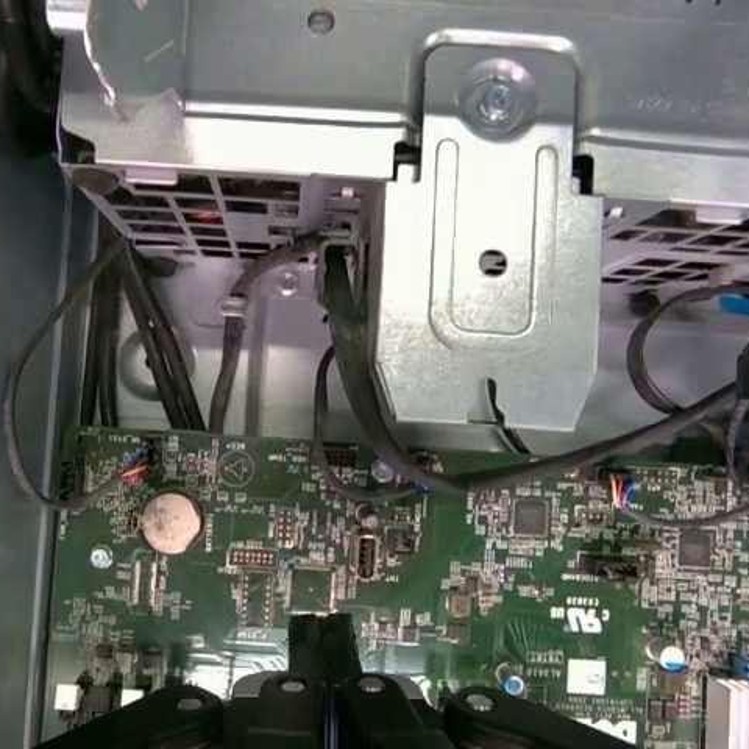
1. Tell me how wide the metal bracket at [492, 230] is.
5 cm
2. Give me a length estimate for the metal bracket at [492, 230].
8 cm
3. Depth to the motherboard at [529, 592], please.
21 cm
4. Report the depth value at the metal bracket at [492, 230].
13 cm
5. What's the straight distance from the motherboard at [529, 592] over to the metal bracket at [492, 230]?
14 cm
